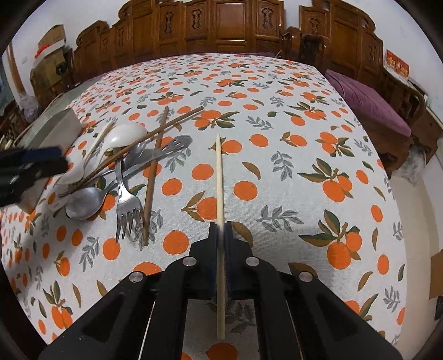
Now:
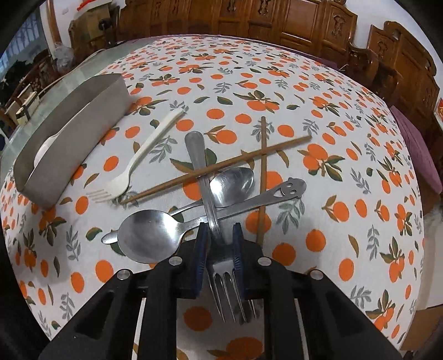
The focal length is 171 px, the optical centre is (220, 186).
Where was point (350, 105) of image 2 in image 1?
[262, 76]
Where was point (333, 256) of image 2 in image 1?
[224, 180]
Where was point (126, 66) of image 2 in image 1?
[80, 103]
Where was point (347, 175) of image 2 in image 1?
[242, 122]
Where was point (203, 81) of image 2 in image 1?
[130, 99]
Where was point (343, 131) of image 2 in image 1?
[244, 94]
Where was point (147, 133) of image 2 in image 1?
[91, 142]
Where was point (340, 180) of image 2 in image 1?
[232, 126]
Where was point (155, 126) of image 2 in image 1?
[96, 137]
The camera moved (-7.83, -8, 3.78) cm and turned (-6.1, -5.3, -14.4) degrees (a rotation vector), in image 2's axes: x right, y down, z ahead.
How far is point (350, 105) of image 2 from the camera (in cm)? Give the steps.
Same point in image 1: (262, 76)
Lens distortion: too large to triangulate
Depth by eye ≈ 23.8 cm
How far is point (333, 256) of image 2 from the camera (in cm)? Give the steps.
Same point in image 1: (224, 180)
Lens distortion: too large to triangulate
Depth by eye ≈ 11.7 cm
